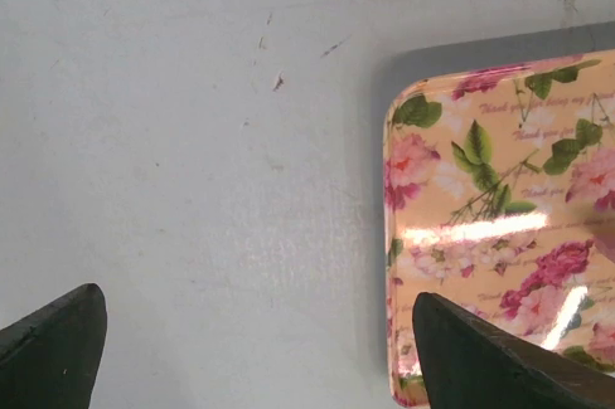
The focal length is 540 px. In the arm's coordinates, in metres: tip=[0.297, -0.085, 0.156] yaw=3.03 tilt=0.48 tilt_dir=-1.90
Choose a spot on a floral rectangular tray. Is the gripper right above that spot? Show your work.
Floral rectangular tray: pixel (482, 225)
Going straight down, the gripper lands at: (226, 160)
Gap right in the image ≈ 0.147 m
Gap up in the image ≈ -0.043 m
Image right, in the arm's axes = (cos(yaw), sin(yaw)) = (cos(3.03), sin(3.03)) = (-0.994, 0.111)
Image up, in the arm's axes = (-sin(yaw), cos(yaw)) = (-0.111, -0.994)
Move = gap right × image right + gap up × image up = 0.147 × (-0.994, 0.111) + (-0.043) × (-0.111, -0.994) = (-0.141, 0.059) m
Target = tip + move = (0.297, -0.085) + (-0.141, 0.059) = (0.156, -0.026) m
Distance to move = √((-0.141)² + 0.059²) = 0.153 m
Lined up (within 0.02 m)? 0.153 ≥ 0.02, so no
